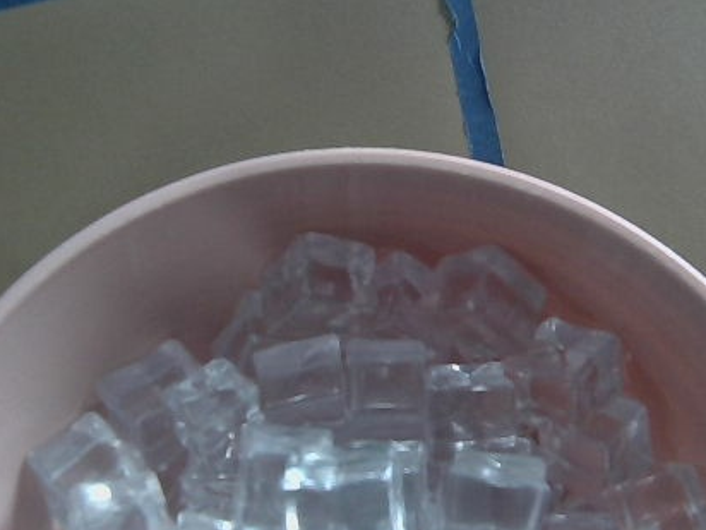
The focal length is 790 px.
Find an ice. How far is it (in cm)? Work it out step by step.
Position in the image: (300, 374)
Endpoints: (260, 388), (343, 378)
Apparent size = √((343 − 260)² + (388 − 378)²) = 84 px
True size ≈ 2.1 cm
Distance from the camera = focal length × true size / apparent size = 790 × 2.1 / 84 = 19.8 cm
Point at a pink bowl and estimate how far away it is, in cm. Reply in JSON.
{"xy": [160, 271], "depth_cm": 18.6}
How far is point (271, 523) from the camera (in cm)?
18.4
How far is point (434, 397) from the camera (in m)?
0.20
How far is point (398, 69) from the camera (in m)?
0.26
